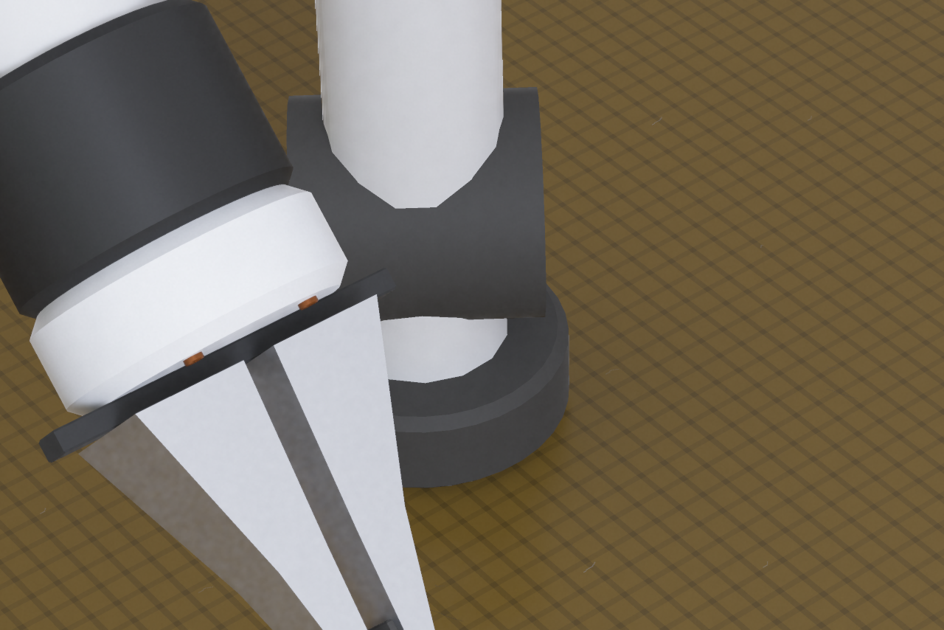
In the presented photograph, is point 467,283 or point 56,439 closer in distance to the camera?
point 56,439

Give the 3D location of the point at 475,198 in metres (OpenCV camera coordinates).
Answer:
(0.001, -0.040, 1.247)

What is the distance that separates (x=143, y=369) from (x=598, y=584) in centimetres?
46.3

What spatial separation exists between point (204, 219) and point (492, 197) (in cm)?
42.2

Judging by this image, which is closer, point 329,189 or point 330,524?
point 330,524

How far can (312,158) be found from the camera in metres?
1.251

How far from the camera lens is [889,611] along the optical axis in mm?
1255

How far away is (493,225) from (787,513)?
0.155 m

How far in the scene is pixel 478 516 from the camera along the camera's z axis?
1.297 m

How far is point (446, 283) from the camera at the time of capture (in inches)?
49.54

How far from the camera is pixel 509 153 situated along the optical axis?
49.25 inches

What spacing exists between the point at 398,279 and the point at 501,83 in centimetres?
7.8

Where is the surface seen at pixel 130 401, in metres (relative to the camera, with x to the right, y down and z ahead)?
(-0.080, 0.020, 0.843)

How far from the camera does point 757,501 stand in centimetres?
129.9

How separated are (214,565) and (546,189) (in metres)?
0.601

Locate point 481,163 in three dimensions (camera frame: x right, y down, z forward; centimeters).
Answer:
(0.3, -5.3, 124.9)

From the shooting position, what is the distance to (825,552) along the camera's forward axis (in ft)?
4.194

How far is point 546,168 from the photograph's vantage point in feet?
4.761

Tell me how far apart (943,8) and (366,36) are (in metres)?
0.406

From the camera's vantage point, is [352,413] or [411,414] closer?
[352,413]

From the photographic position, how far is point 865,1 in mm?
1534
